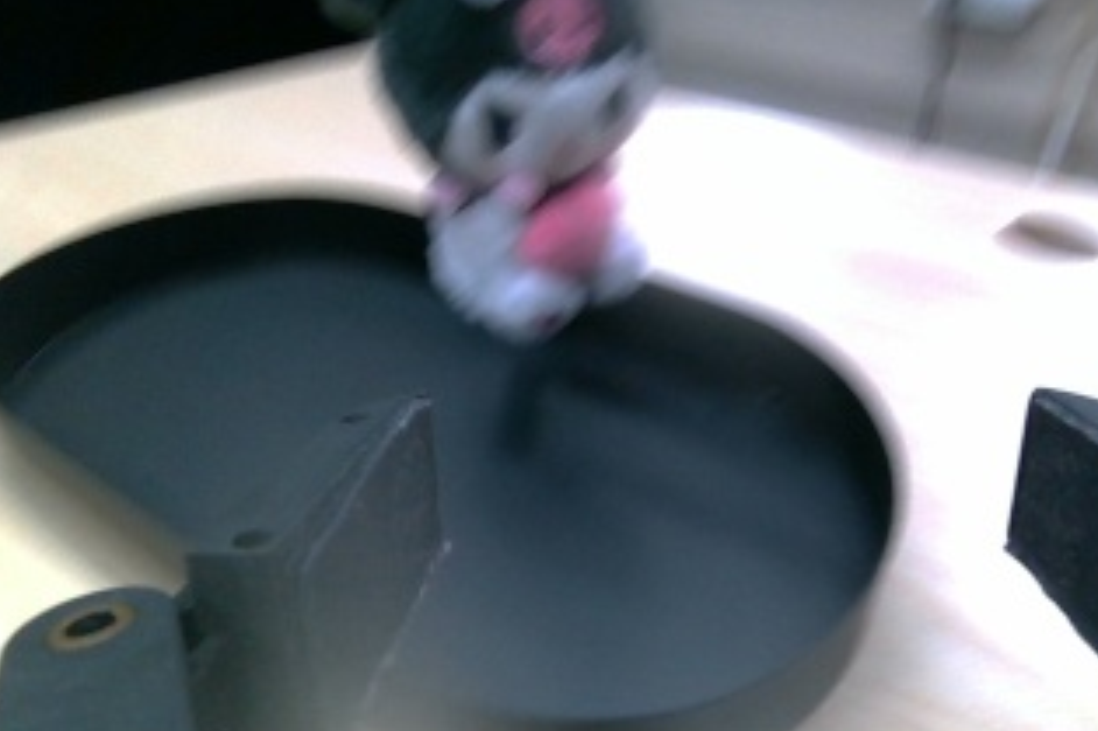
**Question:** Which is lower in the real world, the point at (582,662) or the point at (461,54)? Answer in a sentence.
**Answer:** Of the point at (582,662) and the point at (461,54), the point at (582,662) is lower.

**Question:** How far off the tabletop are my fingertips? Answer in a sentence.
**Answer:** The tool tip's height over the tabletop is 0.084m.

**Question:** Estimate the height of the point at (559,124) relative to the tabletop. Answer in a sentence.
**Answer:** Relative to the tabletop, the height of the point at (559,124) is 0.099m.

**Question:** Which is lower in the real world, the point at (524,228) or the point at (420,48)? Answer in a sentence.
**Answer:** Of the point at (524,228) and the point at (420,48), the point at (524,228) is lower.

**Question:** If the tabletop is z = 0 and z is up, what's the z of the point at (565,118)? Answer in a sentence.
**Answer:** The point at (565,118) is 0.100m above the tabletop.

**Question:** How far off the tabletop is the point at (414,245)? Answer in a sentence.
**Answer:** Relative to the tabletop, the height of the point at (414,245) is 0.018m.

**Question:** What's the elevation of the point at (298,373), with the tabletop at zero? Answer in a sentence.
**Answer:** Relative to the tabletop, the height of the point at (298,373) is 0.000m.

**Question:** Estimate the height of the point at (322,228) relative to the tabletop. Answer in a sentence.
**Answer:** Measured up from the tabletop, the point at (322,228) is at 0.017m.

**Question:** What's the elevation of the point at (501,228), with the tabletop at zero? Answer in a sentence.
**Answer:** Relative to the tabletop, the height of the point at (501,228) is 0.073m.

